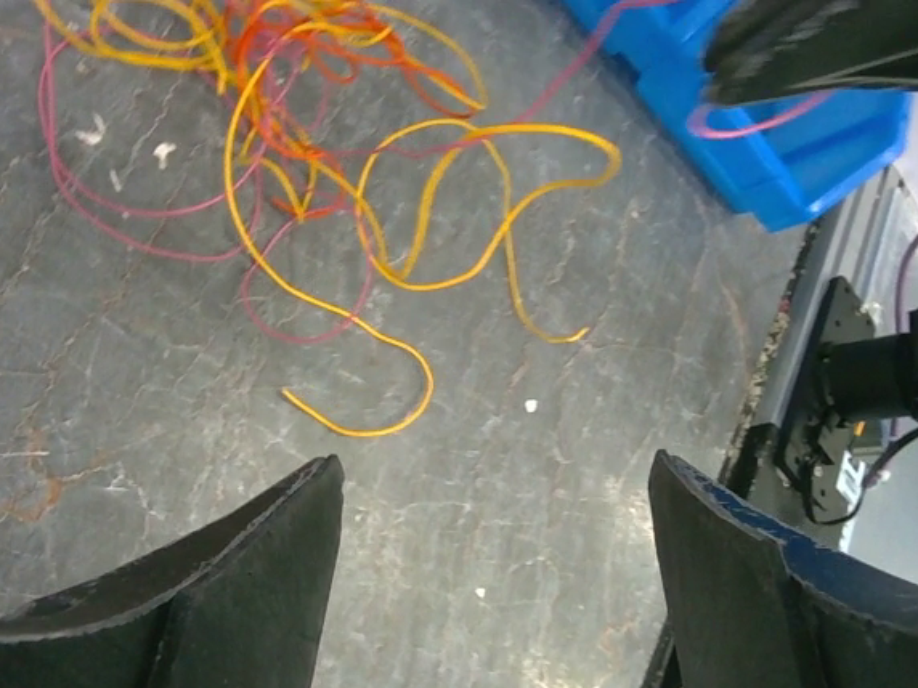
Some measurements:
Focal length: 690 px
Q: Please report the left/right offset of the blue plastic bin at (785,172) from the gripper. Tell me briefly.
A: About 19.1 centimeters right, I think.
Q: Advance the TCP 19 centimeters along its approach direction: would it remain short of the blue plastic bin at (785,172)?
A: yes
